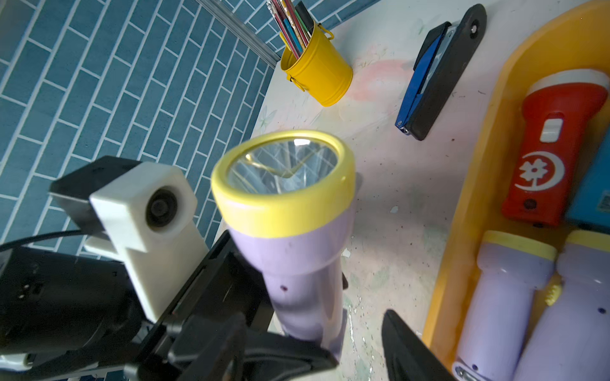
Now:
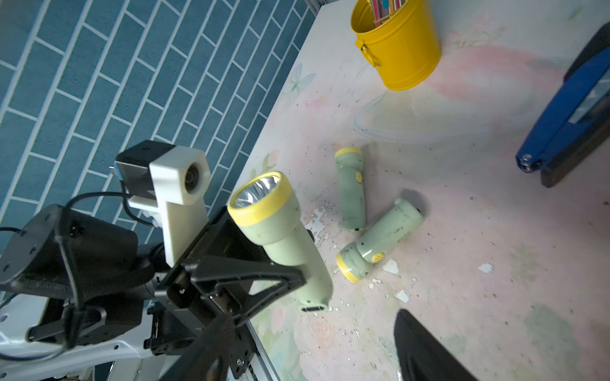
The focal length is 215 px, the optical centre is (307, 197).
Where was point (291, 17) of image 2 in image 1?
[255, 74]
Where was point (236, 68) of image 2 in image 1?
[215, 118]
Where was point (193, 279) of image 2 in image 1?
moved
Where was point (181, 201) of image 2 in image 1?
moved
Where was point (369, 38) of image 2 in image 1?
[293, 72]
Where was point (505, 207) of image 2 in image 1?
[400, 162]
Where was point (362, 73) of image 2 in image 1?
[307, 100]
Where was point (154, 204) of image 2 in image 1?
moved
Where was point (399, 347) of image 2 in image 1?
on the gripper
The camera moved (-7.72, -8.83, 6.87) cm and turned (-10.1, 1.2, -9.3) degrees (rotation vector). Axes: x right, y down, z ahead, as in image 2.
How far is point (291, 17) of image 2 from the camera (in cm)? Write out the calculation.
Same point in image 1: (255, 74)
Lens distortion: small, but non-square pixels can throw off triangulation
Depth ≈ 61.6 cm
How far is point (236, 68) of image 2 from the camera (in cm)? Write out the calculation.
Same point in image 1: (215, 118)
Lens distortion: small, but non-square pixels can throw off triangulation
Depth ≈ 58.3 cm
